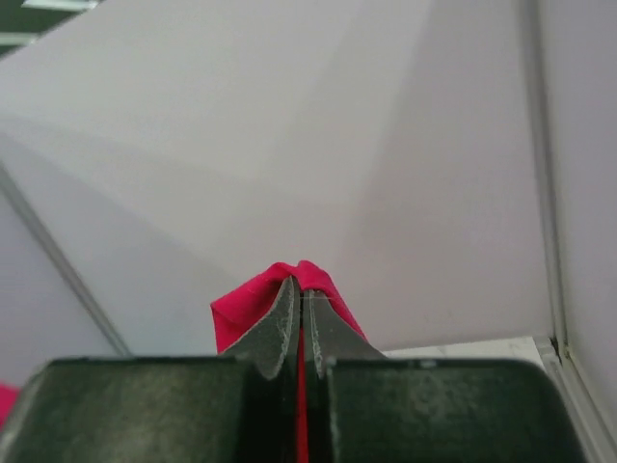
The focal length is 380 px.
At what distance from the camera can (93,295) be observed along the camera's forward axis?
1130 millimetres

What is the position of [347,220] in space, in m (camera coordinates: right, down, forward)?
(0.088, -0.026, 0.814)

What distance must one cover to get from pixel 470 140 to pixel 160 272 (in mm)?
820

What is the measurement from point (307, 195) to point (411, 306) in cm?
36.0

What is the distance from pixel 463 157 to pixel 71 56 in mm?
813

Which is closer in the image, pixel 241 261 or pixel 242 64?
pixel 242 64

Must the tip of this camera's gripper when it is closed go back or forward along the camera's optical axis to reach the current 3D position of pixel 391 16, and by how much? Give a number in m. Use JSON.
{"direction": "forward", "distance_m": 0.464}

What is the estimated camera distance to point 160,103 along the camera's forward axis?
0.780 meters

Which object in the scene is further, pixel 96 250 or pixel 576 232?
pixel 96 250

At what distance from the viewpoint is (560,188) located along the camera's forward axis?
25.66 inches

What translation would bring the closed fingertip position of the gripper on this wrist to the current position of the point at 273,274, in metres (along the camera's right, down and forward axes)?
(-0.011, -0.005, -0.003)

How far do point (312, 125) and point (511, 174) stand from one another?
38.1 cm

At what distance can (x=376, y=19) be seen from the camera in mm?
620

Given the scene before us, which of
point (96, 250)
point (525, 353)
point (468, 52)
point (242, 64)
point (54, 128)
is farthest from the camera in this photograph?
point (96, 250)

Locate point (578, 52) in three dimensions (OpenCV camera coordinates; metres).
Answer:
(0.356, -0.235, 0.487)

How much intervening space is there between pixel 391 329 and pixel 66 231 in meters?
0.909

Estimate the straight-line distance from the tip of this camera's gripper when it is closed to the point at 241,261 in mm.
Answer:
806

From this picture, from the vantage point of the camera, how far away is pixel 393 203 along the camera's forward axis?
0.770 metres

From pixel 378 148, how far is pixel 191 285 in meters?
0.618

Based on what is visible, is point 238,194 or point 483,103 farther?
point 238,194

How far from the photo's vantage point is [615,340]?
0.554 meters

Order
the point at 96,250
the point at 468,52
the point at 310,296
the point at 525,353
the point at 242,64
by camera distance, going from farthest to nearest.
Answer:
the point at 96,250
the point at 525,353
the point at 242,64
the point at 468,52
the point at 310,296

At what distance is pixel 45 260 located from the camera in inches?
40.15

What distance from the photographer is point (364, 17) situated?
623mm

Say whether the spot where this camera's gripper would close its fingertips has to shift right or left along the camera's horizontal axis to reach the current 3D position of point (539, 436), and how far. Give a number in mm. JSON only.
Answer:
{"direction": "right", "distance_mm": 20}

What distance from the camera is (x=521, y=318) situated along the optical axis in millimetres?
834

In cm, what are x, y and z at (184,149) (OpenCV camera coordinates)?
(-26.7, -18.0, 82.1)
